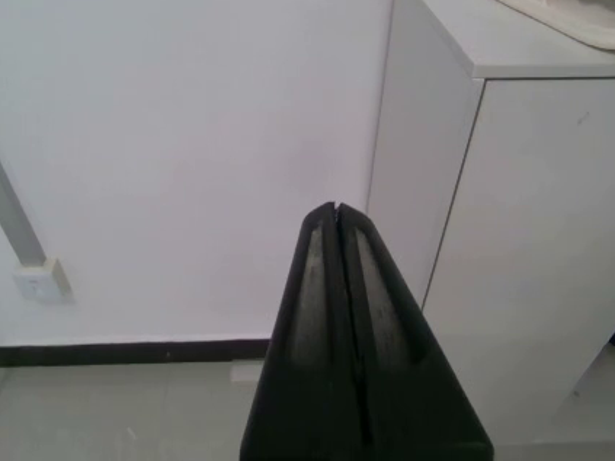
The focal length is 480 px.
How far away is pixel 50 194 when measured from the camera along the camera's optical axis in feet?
2.357

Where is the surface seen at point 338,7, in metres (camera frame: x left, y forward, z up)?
(-0.036, 0.567, 0.261)

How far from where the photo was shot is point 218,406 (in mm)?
953

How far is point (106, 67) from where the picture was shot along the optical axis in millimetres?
596

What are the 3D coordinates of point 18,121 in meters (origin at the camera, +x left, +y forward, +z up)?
(0.390, 0.637, 0.147)

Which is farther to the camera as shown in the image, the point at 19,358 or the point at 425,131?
the point at 19,358

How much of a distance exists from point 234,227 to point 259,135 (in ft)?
0.581

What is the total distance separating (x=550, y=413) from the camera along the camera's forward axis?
70.2 centimetres

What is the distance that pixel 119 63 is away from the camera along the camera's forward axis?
0.593 metres

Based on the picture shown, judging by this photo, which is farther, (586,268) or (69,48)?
(69,48)

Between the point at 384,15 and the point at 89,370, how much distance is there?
89.2cm

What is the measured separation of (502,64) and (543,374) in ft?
1.459

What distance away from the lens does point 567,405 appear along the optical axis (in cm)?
82.5

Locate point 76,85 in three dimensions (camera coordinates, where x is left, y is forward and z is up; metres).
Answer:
(0.295, 0.608, 0.186)

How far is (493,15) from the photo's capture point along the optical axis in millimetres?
403

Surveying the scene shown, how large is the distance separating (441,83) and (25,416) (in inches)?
38.71

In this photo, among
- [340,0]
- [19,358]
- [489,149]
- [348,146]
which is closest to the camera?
[489,149]

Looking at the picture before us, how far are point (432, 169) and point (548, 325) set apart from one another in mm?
245

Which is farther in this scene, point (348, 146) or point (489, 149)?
point (348, 146)

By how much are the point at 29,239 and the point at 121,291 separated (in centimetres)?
18.2

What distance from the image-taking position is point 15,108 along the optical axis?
62.4cm

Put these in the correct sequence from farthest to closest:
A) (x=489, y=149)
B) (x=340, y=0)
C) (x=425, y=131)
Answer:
(x=340, y=0) → (x=425, y=131) → (x=489, y=149)

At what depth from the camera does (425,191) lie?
0.454 metres
